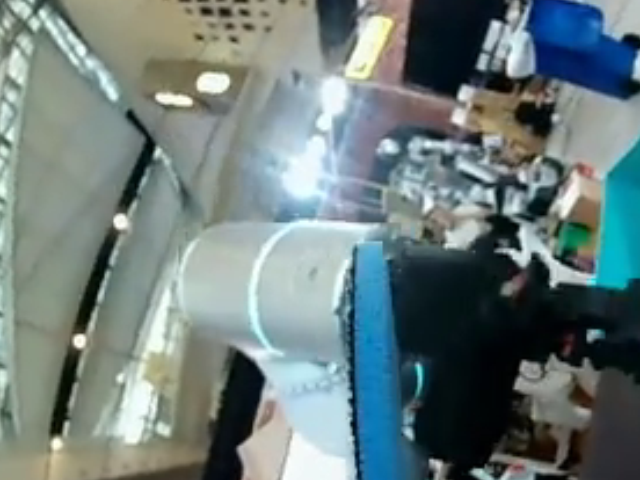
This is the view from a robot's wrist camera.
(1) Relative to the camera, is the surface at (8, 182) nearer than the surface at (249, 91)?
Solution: Yes
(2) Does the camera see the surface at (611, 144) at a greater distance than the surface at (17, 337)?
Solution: No
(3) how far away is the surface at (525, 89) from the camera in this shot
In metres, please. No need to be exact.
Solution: 5.0 m
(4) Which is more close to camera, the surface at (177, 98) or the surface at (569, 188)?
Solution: The surface at (569, 188)
